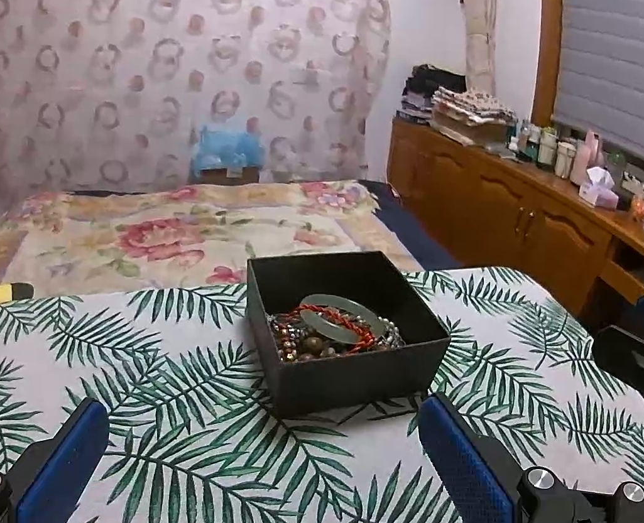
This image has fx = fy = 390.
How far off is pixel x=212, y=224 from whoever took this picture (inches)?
45.9 in
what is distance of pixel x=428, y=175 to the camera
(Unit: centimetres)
198.3 cm
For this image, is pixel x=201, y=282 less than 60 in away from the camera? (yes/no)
yes
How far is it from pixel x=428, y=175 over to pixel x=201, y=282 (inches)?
58.7 in
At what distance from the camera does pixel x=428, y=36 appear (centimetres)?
200.7 cm
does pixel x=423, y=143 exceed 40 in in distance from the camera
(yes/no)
yes
